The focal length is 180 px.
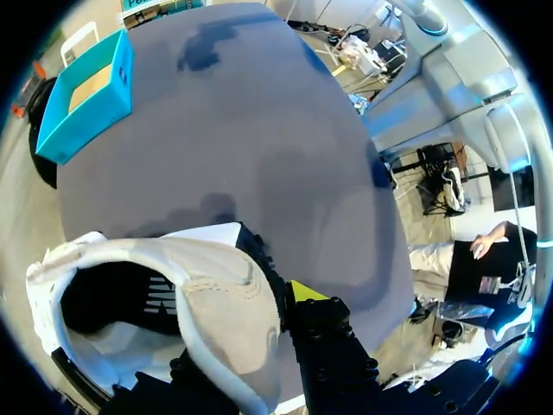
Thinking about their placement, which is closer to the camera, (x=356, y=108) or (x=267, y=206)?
(x=267, y=206)

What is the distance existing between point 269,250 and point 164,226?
23.1 centimetres

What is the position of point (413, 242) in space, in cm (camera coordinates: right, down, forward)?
(152.3, 33.7, 156.8)

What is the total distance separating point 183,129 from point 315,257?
1.423 ft

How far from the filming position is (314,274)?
0.412 meters

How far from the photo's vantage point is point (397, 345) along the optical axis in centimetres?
152.6

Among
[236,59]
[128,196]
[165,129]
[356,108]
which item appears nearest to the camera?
[128,196]

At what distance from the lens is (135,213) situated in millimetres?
315

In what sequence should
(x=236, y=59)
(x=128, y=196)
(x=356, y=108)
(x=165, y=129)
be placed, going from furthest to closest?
(x=356, y=108) → (x=236, y=59) → (x=165, y=129) → (x=128, y=196)

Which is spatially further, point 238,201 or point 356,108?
point 356,108

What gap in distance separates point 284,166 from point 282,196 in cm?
7.1

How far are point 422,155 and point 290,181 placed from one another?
8.148 feet

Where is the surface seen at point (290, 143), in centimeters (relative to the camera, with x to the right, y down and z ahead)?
(3.8, -16.4, 42.1)

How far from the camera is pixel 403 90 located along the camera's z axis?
512 millimetres

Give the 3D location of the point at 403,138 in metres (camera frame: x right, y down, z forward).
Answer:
(0.601, -0.343, 0.652)

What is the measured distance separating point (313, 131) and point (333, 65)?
6.167 ft

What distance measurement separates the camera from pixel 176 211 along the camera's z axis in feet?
1.124

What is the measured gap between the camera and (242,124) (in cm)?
39.3

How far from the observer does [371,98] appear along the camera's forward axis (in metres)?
1.050

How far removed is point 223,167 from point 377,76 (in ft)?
8.641

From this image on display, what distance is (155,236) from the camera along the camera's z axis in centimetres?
32.6

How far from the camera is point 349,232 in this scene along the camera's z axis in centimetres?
44.6
